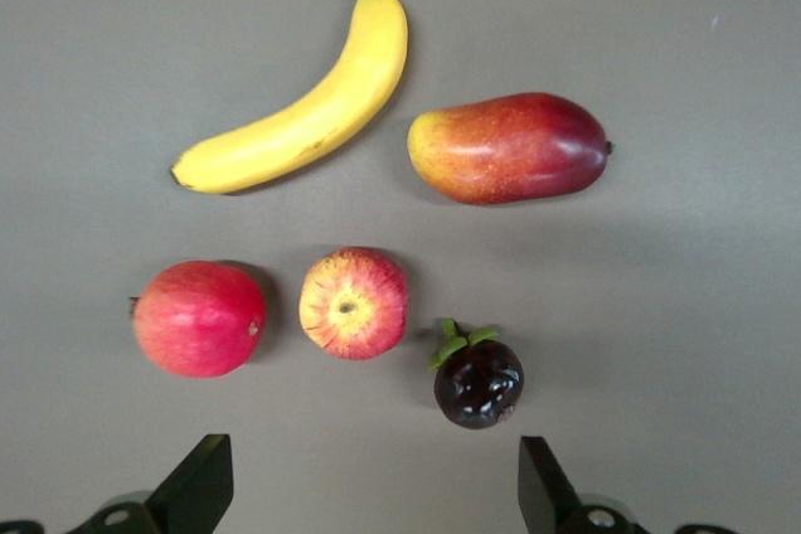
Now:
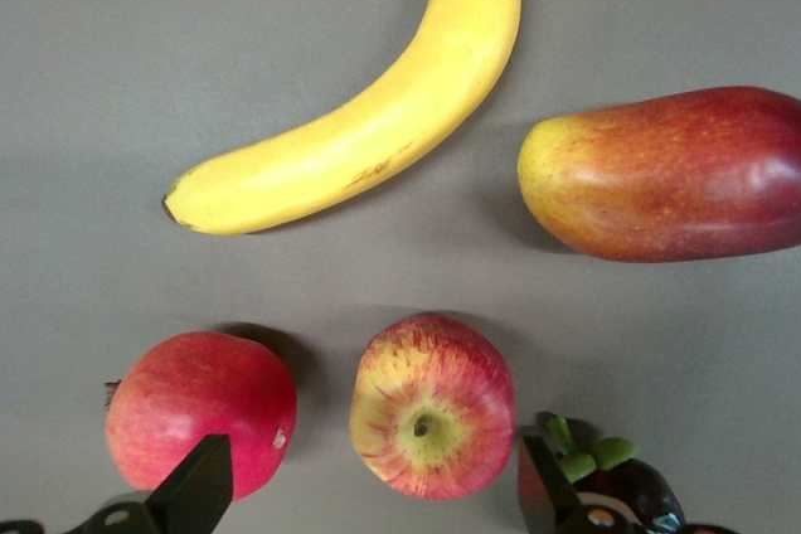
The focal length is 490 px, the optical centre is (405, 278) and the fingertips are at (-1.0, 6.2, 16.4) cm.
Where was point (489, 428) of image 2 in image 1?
[387, 306]
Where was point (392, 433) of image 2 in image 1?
[325, 311]
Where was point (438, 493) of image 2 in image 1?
[357, 352]
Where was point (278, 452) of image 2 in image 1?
[252, 338]
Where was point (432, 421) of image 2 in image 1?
[352, 305]
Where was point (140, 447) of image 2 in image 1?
[160, 325]
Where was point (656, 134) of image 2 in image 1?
[483, 120]
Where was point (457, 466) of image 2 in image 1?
[368, 332]
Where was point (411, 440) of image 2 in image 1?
[338, 316]
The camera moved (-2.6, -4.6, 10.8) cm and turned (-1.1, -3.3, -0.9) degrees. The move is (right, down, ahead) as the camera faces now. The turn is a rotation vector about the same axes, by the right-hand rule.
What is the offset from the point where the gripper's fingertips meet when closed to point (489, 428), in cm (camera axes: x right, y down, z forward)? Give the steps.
Match in image 1: (387, 306)
Lens distortion: small
With the camera's turn undone = (387, 306) rotated by (1.1, 3.3, 0.9) degrees = (415, 296)
Shift in y = 296 - 428 = -132 px
Pixels from centre = 296 - 278 = 18 px
Depth = (focal length * move down - pixels from centre * move ahead) / shift = (490 * (-4.6) - 18 * 10.8) / (-132) = (-2254 - 194.4) / (-132) = -2448.4 / (-132) = 18.5 cm
Right of the camera = (x - centre x) * depth / focal length = (489 - 405) * 18.5 / 490 = 3.2 cm
Down from the camera = (y - centre y) * depth / focal length = (428 - 278) * 18.5 / 490 = 5.7 cm
From the fingertips = (right, down, depth) - fingertips = (3.2, 5.7, 18.5) - (-1.0, 6.2, 16.4) = (4.2, -0.5, 2.1) cm
Between the fingers? no
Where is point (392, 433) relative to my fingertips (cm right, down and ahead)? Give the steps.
Match in image 1: (325, 311)
Lens distortion: small
With the camera's turn undone = (325, 311) rotated by (1.1, 3.3, 0.9) degrees = (353, 300)
Shift in y = 300 - 433 = -133 px
Pixels from centre = 300 - 278 = 22 px
Depth = (focal length * move down - pixels from centre * move ahead) / shift = (490 * (-4.6) - 22 * 10.8) / (-133) = (-2254 - 237.6) / (-133) = -2491.6 / (-133) = 18.7 cm
Right of the camera = (x - centre x) * depth / focal length = (392 - 405) * 18.7 / 490 = -0.5 cm
Down from the camera = (y - centre y) * depth / focal length = (433 - 278) * 18.7 / 490 = 5.9 cm
From the fingertips = (right, down, depth) - fingertips = (-0.5, 5.9, 18.7) - (-1.0, 6.2, 16.4) = (0.5, -0.3, 2.3) cm
Between the fingers? no
